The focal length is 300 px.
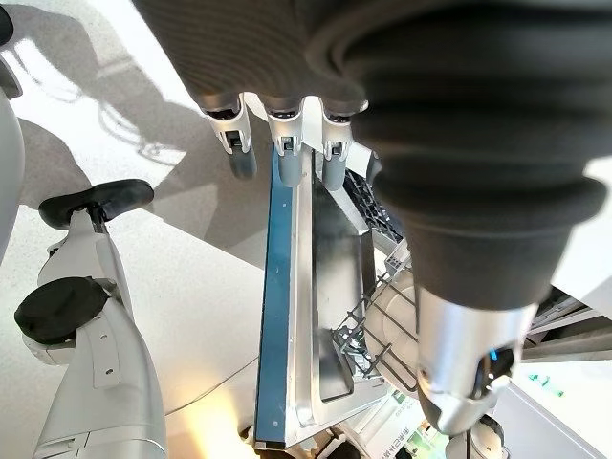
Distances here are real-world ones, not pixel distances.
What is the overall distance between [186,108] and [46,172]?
293 mm

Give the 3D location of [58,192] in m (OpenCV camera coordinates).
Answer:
(-0.513, -0.108, 0.610)

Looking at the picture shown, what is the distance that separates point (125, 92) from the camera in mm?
555

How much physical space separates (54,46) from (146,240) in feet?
1.365

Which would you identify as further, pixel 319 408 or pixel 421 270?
pixel 319 408

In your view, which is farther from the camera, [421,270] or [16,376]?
[16,376]

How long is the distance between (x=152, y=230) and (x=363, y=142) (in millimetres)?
792

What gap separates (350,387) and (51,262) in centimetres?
52.8

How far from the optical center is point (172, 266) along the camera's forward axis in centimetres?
84.6

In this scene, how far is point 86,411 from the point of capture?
0.278 metres

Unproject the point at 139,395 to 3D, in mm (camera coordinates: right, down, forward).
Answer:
(-169, 147, 294)

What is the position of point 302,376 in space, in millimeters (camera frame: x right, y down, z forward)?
(-12, 179, 409)

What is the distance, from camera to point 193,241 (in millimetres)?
828

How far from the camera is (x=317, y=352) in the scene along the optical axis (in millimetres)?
427

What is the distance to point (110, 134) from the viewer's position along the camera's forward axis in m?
0.587

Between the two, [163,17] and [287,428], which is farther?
[287,428]

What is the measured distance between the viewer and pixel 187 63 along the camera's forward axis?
0.076 metres

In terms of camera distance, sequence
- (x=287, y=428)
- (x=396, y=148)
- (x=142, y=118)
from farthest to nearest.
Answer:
(x=142, y=118)
(x=287, y=428)
(x=396, y=148)

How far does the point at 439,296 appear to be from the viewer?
7.1cm

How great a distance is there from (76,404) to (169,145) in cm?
52.4

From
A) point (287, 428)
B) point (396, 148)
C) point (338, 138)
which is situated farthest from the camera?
point (287, 428)

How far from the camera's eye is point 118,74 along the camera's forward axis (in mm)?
537

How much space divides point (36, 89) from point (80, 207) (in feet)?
0.713
